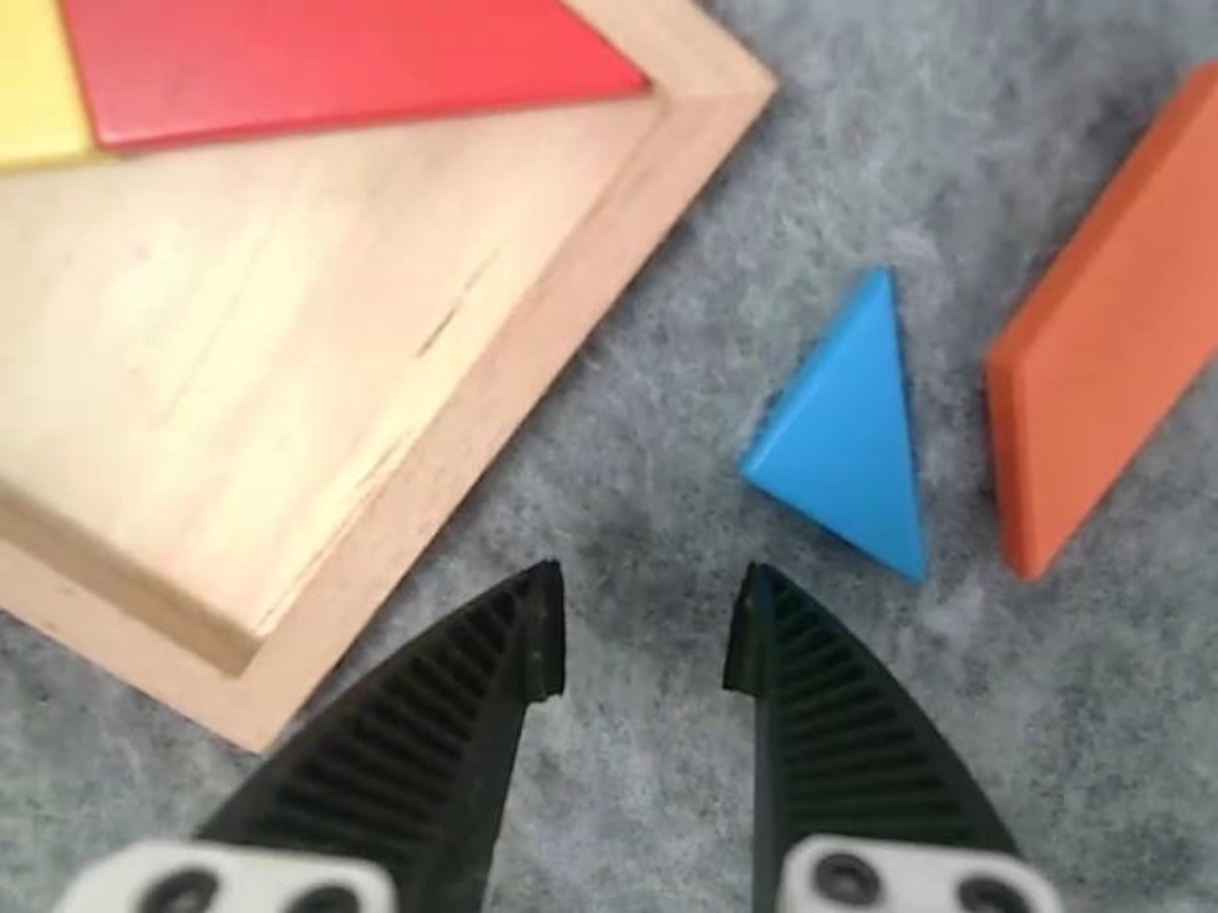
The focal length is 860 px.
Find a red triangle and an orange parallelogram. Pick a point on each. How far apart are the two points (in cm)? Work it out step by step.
Red triangle: pixel (324, 58), depth ≈ 10.5 cm
Orange parallelogram: pixel (1102, 364), depth ≈ 12.1 cm
Difference across the image ≈ 11.0 cm
Depth difference = 12.1 − 10.5 = 1.6 cm
Straight-line distance = √(difference across the image² + depth difference²) = √(11.0² + 1.6²) = 11.1 cm
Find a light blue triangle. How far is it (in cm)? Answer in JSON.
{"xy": [845, 447], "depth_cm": 12.3}
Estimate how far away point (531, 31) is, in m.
0.106
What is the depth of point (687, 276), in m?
0.123
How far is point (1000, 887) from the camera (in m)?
0.071
